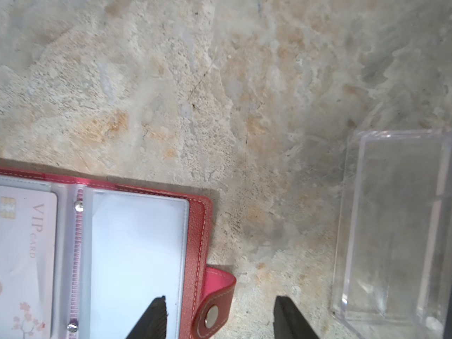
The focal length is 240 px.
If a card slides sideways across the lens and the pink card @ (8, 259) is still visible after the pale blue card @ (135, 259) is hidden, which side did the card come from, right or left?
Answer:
right
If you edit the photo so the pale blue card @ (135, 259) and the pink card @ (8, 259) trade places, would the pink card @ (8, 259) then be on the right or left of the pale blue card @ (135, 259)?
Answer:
right
